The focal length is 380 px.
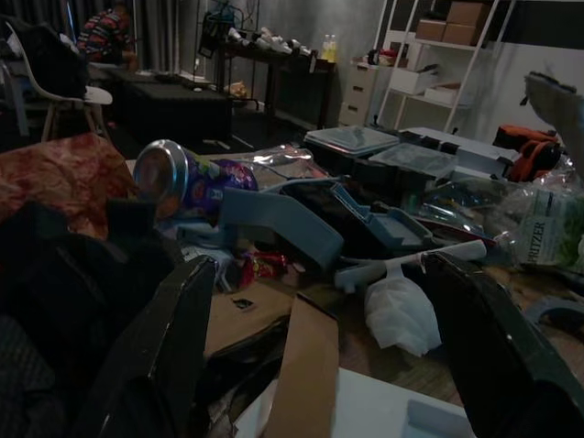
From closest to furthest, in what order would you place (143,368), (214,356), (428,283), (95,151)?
(143,368) < (428,283) < (214,356) < (95,151)

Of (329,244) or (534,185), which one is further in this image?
(534,185)

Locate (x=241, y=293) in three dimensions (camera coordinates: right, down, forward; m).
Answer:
(-0.033, 0.050, 0.250)

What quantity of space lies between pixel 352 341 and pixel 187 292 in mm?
179

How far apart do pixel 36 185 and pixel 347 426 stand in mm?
208

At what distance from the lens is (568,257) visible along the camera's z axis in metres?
0.32

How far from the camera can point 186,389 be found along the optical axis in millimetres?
81

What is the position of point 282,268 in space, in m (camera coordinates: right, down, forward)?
(-0.007, 0.039, 0.291)

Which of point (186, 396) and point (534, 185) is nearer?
point (186, 396)

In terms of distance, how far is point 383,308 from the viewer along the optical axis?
20.9 cm

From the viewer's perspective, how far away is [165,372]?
70 mm

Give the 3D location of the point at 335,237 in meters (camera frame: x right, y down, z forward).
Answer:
(0.030, 0.013, 0.260)

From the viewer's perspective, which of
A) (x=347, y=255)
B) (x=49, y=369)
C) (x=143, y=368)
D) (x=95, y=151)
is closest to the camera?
(x=143, y=368)

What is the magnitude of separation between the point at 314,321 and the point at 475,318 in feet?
0.47

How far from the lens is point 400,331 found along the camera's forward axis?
20.1cm

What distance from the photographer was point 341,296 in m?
0.27

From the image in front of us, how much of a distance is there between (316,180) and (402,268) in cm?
13.6

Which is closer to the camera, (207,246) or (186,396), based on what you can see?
(186,396)

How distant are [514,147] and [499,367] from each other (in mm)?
655

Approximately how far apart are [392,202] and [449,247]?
0.461ft

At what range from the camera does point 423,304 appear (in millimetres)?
211

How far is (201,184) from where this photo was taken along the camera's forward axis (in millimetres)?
293

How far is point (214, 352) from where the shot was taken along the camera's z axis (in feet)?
0.61
